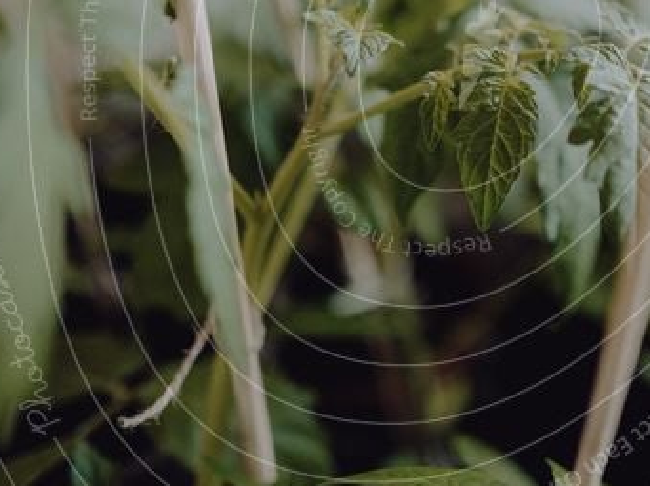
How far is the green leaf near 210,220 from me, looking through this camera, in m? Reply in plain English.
In camera coordinates, the green leaf near 210,220 has a depth of 0.394m.
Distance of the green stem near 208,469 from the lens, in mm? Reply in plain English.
Relative to the camera, the green stem near 208,469 sits at a depth of 455mm.
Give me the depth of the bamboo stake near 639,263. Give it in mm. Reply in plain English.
The z-distance from the camera to the bamboo stake near 639,263 is 375mm.
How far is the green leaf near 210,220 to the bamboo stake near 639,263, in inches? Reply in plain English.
The straight-line distance between the green leaf near 210,220 and the bamboo stake near 639,263 is 3.9in.
